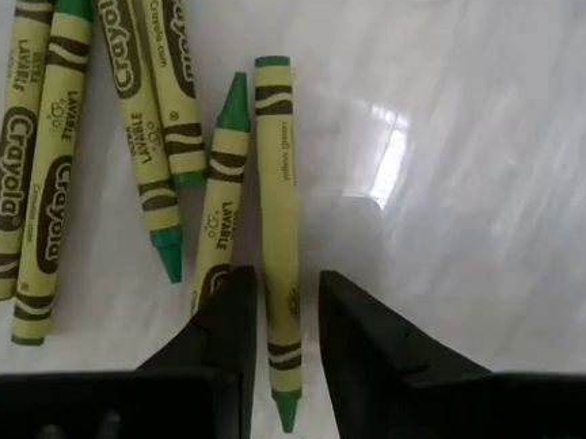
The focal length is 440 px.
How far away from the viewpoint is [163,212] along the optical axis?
92 mm

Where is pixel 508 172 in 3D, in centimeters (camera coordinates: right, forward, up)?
(4.8, 10.3, 1.1)

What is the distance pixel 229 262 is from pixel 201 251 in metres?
0.010

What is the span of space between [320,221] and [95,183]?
0.175ft

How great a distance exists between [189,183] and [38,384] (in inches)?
2.47

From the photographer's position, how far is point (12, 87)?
87mm

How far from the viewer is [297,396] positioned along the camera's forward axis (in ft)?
0.334

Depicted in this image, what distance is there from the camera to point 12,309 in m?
0.102

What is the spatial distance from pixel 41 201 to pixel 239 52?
54mm

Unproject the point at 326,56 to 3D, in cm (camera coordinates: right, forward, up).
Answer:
(0.7, 9.7, 3.6)

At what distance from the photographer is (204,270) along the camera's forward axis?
0.095 metres

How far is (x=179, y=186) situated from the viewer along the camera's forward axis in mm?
98

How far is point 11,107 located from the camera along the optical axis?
8.8cm

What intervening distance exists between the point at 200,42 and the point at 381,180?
0.168ft

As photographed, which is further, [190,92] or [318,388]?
[318,388]

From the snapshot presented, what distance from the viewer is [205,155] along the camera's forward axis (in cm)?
9.8

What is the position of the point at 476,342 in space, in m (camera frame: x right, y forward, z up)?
(0.044, 0.110, -0.029)

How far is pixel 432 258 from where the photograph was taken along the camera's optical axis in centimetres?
10.6

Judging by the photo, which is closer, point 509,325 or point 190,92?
point 190,92
